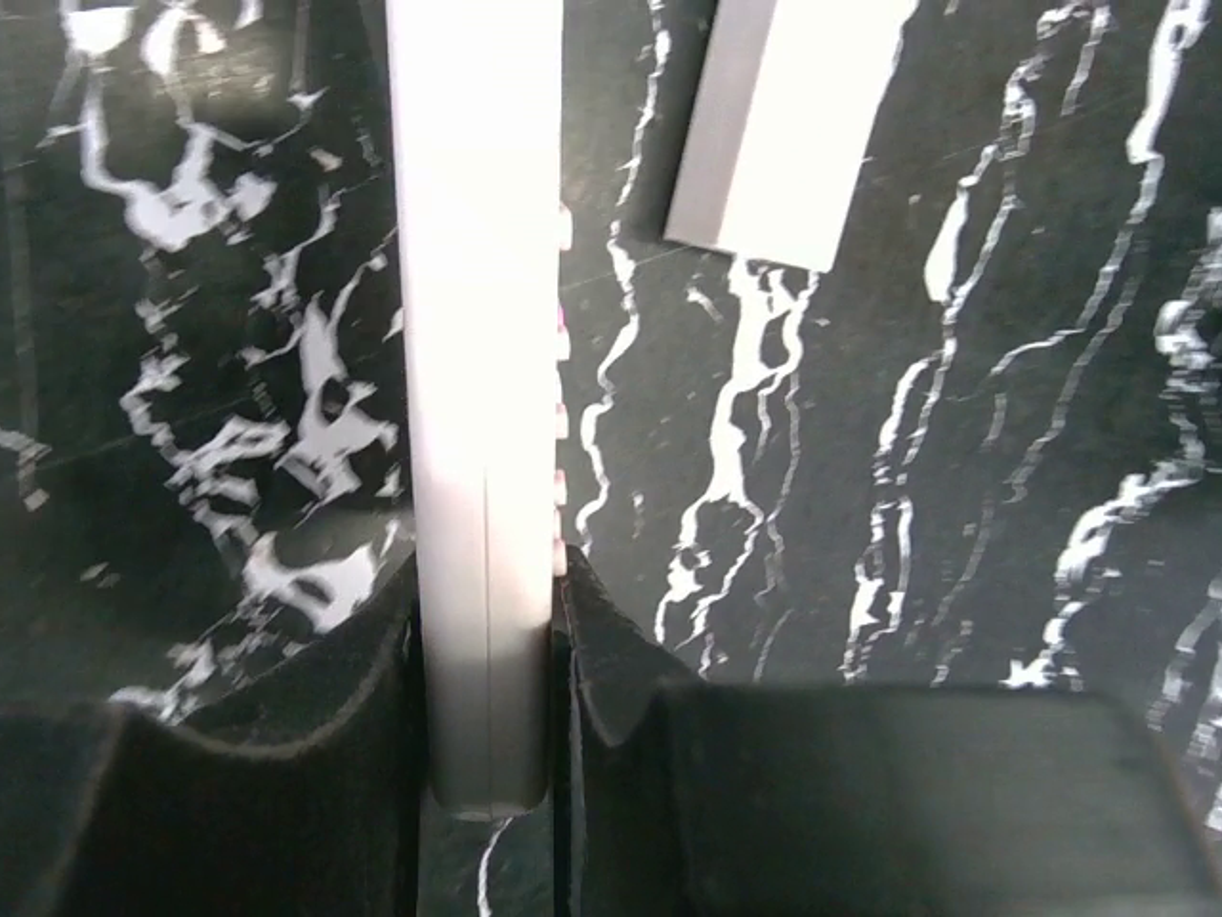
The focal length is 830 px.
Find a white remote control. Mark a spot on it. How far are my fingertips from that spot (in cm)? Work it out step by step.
Where the fingertips would meet: at (496, 565), depth ≈ 14.9 cm
White remote control: at (474, 48), depth ≈ 8.1 cm
Ahead = object depth - fingertip depth = 8.1 - 14.9 = -6.8 cm
Right of the fingertips ≈ 0.1 cm
Down from the fingertips ≈ -5.8 cm
Distance = √(ahead² + right² + down²) = √((-6.8)² + 0.1² + (-5.8)²) = 8.9 cm
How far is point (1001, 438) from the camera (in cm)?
24.3
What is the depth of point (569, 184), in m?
0.172
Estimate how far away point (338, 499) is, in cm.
17.6
